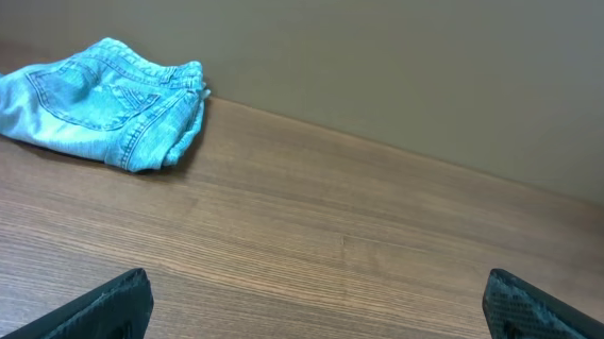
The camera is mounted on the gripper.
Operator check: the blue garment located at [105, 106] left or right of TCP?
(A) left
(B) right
(A) left
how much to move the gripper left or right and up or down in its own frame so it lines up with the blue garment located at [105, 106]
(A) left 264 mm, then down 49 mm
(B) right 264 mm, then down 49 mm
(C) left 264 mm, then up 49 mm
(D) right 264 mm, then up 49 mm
(A) left 264 mm, then down 49 mm
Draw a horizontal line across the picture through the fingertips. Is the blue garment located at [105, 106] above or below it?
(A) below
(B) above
(B) above
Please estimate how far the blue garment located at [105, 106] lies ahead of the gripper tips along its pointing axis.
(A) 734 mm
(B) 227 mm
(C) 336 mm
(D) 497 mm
(C) 336 mm
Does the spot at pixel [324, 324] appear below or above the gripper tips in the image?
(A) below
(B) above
(A) below
